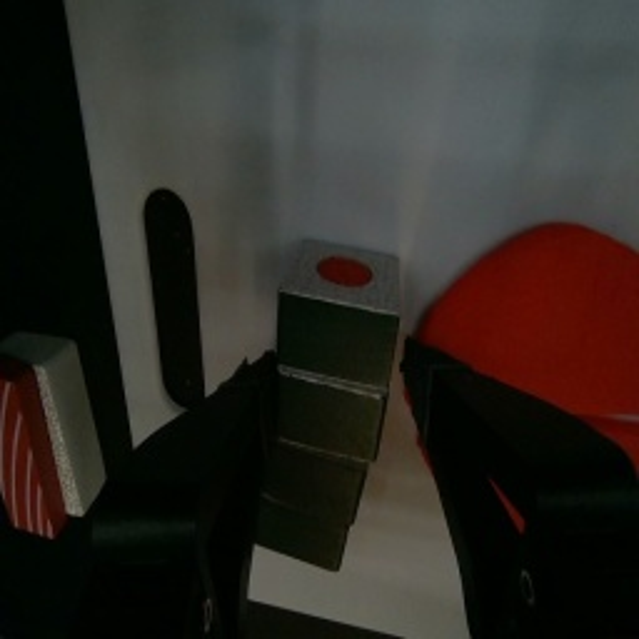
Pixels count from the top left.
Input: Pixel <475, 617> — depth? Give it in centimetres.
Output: 10.0 centimetres.
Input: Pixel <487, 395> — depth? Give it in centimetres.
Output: 9.8 centimetres.
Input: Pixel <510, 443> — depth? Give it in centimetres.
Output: 7.9 centimetres.
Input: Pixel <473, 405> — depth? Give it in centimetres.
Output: 9.4 centimetres.
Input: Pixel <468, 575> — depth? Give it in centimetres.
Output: 10.2 centimetres.
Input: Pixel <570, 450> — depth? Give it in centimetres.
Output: 7.4 centimetres.
